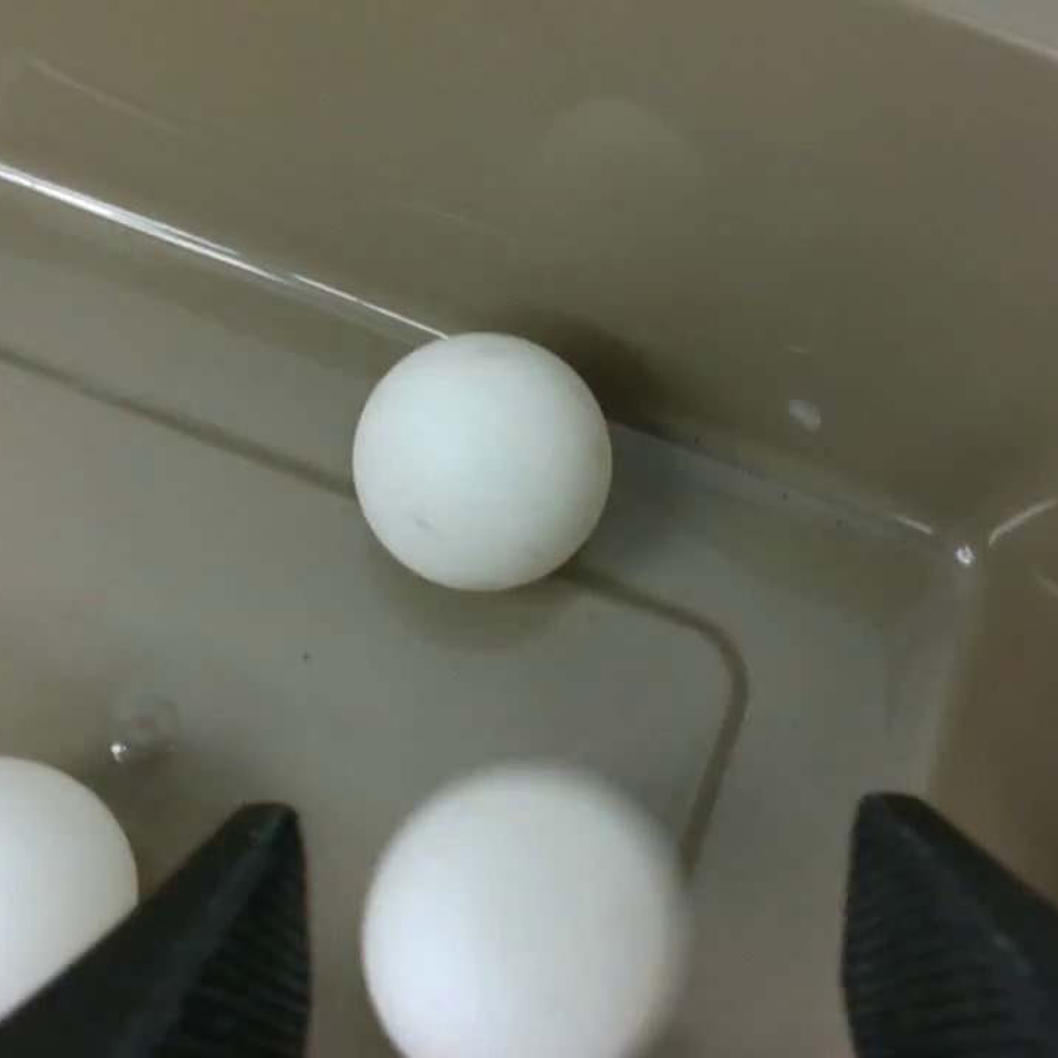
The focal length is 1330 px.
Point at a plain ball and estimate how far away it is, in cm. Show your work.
Location: (484, 438)
Endpoints: (353, 462), (612, 462)
Size in the image = 612 - 353 = 259 px
True size ~ 4.1 cm
Depth = focal length * true size / size in the image = 1330 * 4.1 / 259 = 21.1 cm
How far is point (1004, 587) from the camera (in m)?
0.222
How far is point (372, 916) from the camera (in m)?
0.179
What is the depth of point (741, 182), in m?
0.194
